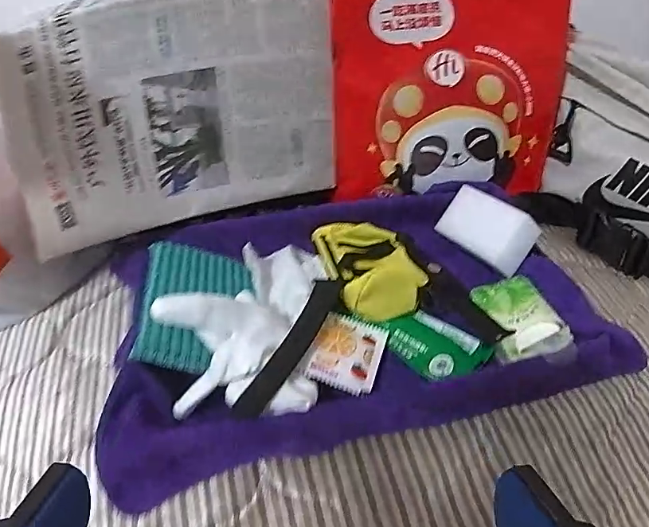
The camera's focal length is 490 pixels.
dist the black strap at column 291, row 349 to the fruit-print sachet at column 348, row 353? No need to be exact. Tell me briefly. 4 cm
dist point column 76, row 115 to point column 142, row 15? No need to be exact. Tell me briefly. 9 cm
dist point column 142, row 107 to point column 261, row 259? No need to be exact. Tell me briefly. 16 cm
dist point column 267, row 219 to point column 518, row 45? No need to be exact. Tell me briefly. 28 cm
